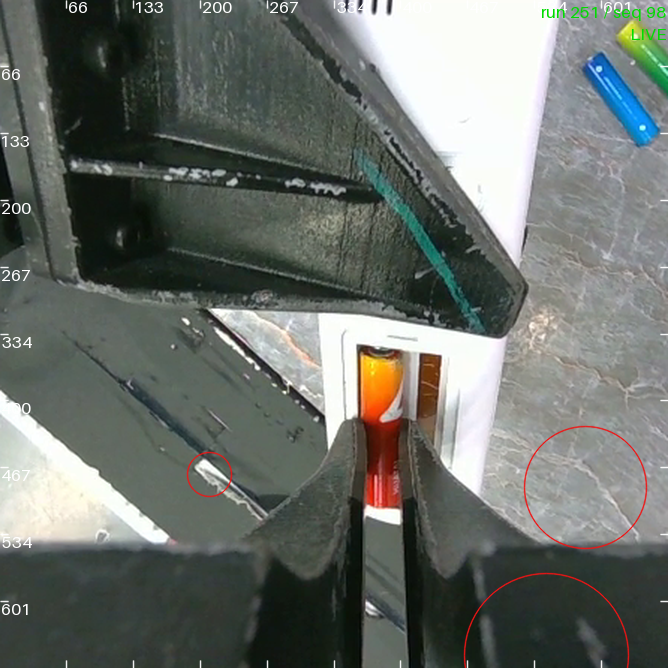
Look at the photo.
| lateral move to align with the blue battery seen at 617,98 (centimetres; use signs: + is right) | 10.0 |
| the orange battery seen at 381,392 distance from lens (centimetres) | 14.0 |
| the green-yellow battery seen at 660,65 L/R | right |
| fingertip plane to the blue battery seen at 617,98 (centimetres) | 16.0 |
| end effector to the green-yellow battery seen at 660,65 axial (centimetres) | 16.5 |
